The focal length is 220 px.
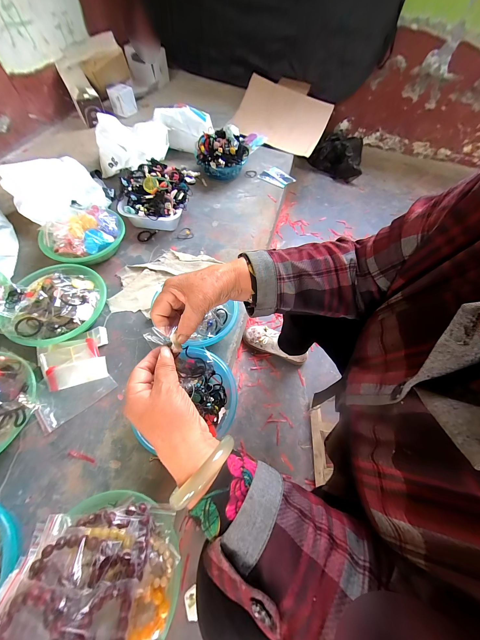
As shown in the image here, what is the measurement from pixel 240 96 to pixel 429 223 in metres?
2.214

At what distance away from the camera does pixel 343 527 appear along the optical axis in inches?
7.93

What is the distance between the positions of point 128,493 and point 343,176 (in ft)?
5.872

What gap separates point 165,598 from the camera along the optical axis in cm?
33.7

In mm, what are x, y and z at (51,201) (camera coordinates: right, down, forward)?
(-663, -416, 753)

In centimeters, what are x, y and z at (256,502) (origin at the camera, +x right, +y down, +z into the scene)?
(1.3, 15.3, 18.4)

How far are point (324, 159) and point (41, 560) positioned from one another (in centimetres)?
188.0

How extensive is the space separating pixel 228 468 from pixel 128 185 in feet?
2.918

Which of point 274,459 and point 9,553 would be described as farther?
point 274,459

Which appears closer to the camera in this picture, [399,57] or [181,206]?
[181,206]

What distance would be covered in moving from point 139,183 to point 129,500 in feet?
2.831

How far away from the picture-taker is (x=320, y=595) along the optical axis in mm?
162

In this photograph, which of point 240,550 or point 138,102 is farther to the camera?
point 138,102

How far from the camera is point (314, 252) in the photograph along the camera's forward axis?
30.4cm

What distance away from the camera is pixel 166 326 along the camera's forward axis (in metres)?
0.268

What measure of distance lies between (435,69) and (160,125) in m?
1.569

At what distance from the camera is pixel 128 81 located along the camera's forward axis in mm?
1219

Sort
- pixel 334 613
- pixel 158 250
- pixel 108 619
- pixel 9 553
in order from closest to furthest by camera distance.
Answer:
pixel 334 613
pixel 108 619
pixel 9 553
pixel 158 250

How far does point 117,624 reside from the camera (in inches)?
10.60

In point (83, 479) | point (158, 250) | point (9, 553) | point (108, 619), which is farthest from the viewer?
point (158, 250)

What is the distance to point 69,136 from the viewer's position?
110.1 centimetres

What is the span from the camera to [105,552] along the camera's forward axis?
30.9cm

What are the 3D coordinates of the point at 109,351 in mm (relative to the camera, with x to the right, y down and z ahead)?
(-352, 82, 578)
